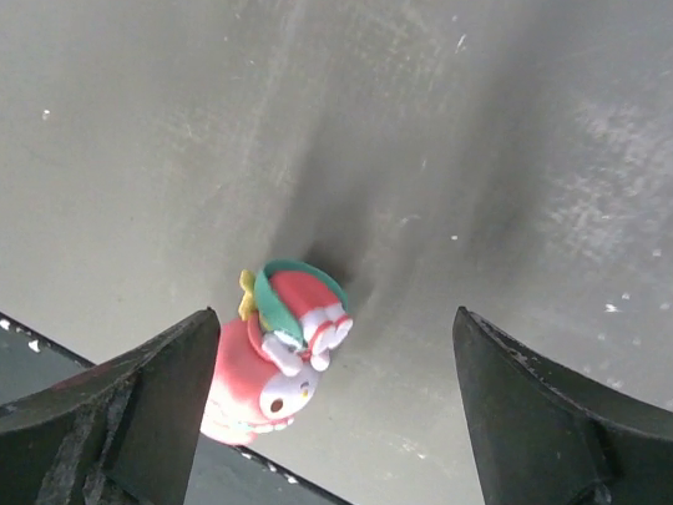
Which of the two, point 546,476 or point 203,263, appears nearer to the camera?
point 546,476

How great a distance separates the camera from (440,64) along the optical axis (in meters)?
0.141

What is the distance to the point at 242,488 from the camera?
0.224 meters

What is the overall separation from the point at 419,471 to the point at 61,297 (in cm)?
16.9

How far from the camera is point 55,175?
0.190m

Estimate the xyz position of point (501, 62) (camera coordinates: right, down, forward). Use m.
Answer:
(0.047, -0.054, 0.137)

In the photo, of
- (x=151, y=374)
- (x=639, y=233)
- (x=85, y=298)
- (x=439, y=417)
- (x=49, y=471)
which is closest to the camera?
(x=49, y=471)

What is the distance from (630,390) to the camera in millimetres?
163

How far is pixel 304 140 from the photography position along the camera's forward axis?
16.0 cm

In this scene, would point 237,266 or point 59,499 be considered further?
point 237,266

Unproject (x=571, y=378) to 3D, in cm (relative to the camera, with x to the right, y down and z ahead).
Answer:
(4.5, 2.4, 9.2)

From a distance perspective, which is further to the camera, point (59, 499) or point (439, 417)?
point (439, 417)

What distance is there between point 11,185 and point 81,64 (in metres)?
0.063

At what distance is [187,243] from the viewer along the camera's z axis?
18.6cm

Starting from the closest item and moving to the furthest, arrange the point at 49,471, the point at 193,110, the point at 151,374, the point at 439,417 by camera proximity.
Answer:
the point at 49,471 < the point at 151,374 < the point at 193,110 < the point at 439,417

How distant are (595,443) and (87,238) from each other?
0.625 feet

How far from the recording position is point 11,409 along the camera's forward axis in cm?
7.8

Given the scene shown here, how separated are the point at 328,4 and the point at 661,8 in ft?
0.292

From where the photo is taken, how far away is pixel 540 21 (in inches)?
5.15

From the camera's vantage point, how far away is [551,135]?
0.140 meters

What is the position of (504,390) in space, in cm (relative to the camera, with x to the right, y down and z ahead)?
(3.6, 3.0, 10.3)

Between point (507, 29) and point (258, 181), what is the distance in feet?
0.297

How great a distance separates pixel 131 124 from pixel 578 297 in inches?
6.43
